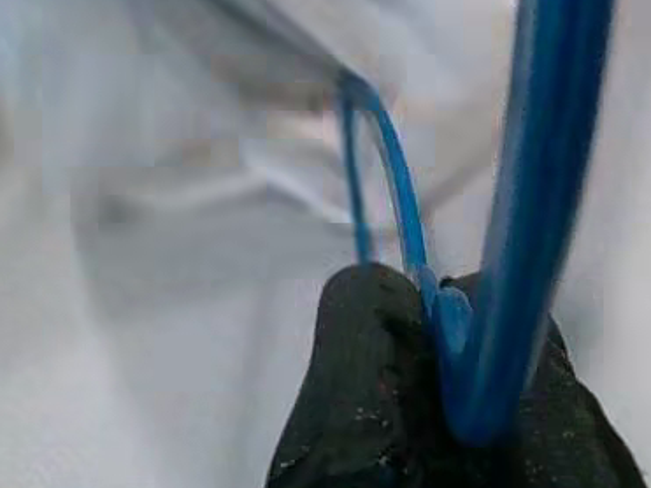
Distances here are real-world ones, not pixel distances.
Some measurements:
Operator: Between the spot at (441, 437) and the spot at (560, 460), how far is it? Round it.
Robot: 1 centimetre
Operator: How much is the distance from the spot at (437, 381) to the spot at (581, 304)? Round it.
Robot: 11 centimetres
Operator: Say the depth of the spot at (437, 381). Round it.
Robot: 7 centimetres
Operator: How far away from the viewer does the spot at (257, 285) sit? Round it.
Robot: 21 centimetres
Operator: Estimate how far from the lens the spot at (581, 304) is. Round it.
Robot: 17 centimetres
Operator: which of the spot at (441, 437) and the spot at (260, 264) does the camera see from farther away
Robot: The spot at (260, 264)
Operator: How far does the spot at (260, 264) sit from the spot at (386, 304)? Round it.
Robot: 14 centimetres
